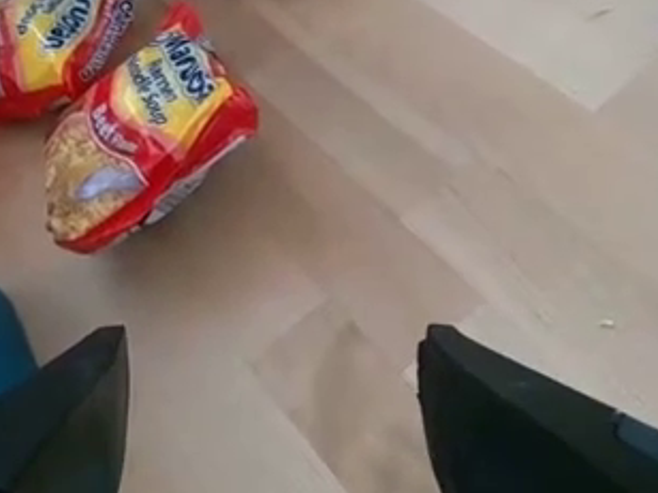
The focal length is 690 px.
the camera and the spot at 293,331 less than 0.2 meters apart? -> no
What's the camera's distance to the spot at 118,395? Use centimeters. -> 9.2 centimeters
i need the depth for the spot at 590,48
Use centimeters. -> 34.0 centimeters
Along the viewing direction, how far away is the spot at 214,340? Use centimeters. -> 32.2 centimeters
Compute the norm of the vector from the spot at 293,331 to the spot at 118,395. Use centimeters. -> 22.4 centimeters
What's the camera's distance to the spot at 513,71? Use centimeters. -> 34.4 centimeters
